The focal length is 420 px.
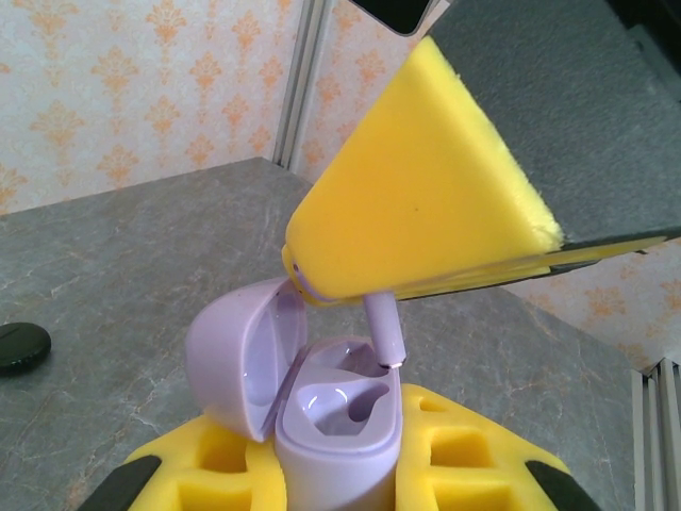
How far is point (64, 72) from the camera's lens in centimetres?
47.1

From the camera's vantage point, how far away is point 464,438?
6.8 centimetres

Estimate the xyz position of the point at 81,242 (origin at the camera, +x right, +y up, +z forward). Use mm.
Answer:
(-293, 16, 478)

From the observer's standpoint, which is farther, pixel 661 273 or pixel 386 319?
pixel 661 273

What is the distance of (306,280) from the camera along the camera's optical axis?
7.3 centimetres

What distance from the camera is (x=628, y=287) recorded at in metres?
0.60

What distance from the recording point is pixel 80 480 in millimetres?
281

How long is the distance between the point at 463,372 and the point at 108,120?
539 millimetres

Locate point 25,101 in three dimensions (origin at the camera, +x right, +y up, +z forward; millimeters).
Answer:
(-339, 169, 453)

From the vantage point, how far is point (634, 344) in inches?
24.44

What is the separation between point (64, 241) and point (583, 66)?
1.764 feet

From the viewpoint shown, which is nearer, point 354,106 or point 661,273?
point 661,273

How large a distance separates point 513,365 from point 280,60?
0.62 meters

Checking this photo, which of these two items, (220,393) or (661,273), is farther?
(661,273)

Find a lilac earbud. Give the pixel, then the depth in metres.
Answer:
(385, 338), 0.075 metres

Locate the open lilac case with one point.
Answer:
(331, 432)

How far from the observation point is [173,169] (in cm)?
66.5

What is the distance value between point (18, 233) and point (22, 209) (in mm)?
56

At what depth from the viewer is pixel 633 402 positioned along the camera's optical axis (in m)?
0.51
